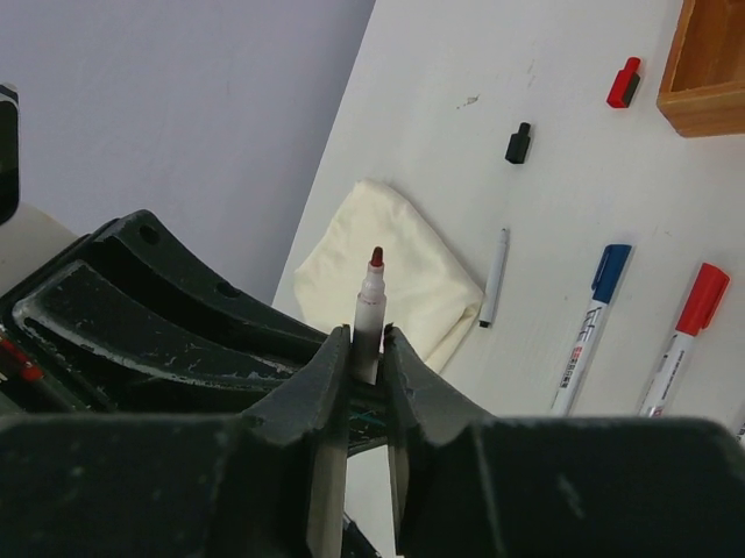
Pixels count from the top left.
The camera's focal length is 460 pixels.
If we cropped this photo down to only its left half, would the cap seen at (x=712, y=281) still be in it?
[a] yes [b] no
[b] no
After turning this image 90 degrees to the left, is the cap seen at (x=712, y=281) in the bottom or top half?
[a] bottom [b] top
[b] top
